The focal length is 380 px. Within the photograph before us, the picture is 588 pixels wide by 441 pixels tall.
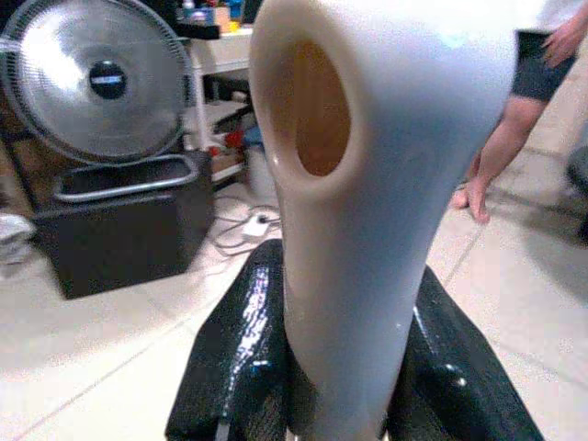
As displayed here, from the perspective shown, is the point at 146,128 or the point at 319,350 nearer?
the point at 319,350

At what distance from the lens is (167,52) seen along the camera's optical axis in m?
0.956

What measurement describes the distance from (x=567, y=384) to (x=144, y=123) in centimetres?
123.3

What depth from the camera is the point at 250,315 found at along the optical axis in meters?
0.060

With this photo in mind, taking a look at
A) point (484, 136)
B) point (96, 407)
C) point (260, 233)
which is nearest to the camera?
point (484, 136)

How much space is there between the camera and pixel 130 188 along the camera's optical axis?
0.984 metres

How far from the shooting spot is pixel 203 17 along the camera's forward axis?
1237 millimetres

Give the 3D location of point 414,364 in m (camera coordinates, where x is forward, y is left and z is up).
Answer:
(0.058, -0.018, -0.022)

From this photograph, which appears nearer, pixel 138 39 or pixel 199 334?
pixel 199 334

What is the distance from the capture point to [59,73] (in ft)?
2.825

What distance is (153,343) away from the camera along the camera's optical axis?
937 millimetres

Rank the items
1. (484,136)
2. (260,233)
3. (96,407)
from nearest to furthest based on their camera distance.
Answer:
(484,136), (96,407), (260,233)

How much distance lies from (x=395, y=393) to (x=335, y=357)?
0.62 inches

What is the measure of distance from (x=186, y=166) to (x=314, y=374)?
1.119 m

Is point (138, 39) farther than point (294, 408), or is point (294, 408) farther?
point (138, 39)

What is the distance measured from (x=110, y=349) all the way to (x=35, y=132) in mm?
546

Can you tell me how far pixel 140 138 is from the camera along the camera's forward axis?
3.193 ft

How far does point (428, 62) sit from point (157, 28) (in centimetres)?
107.3

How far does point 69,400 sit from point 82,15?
0.879 metres

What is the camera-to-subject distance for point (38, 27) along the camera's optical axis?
0.843 m

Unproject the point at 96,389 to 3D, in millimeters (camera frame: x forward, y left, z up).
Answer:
(843, 452, -378)

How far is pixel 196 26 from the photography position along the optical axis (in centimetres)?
115.0

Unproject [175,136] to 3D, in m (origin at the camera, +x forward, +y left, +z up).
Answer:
(1.019, 0.333, 0.232)
